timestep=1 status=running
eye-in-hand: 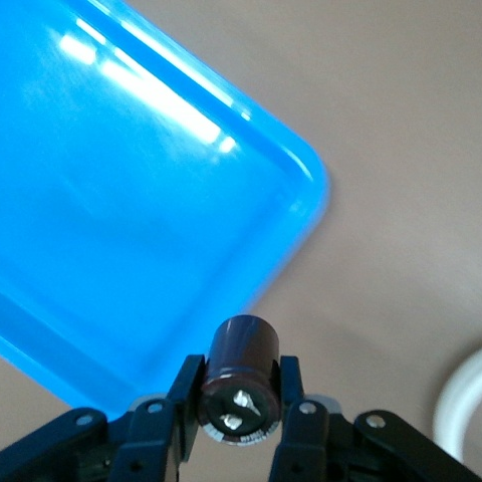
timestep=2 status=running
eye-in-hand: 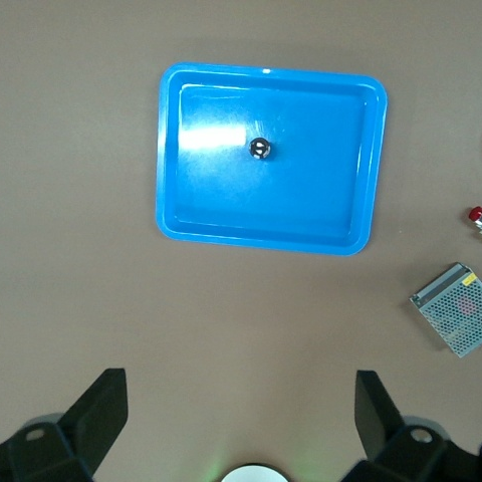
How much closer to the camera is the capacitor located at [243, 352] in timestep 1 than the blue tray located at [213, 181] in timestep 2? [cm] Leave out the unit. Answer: 47.7
